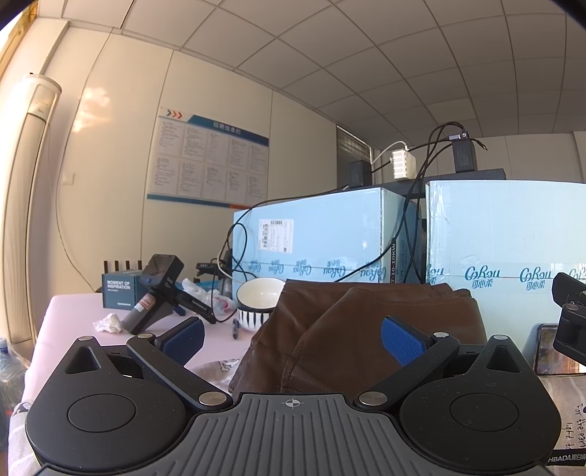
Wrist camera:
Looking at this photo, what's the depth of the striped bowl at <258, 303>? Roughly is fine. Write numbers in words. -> two feet
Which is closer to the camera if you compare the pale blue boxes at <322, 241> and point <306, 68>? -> the pale blue boxes at <322, 241>
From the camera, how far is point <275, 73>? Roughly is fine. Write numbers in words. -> eight feet
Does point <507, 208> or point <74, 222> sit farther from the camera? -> point <74, 222>
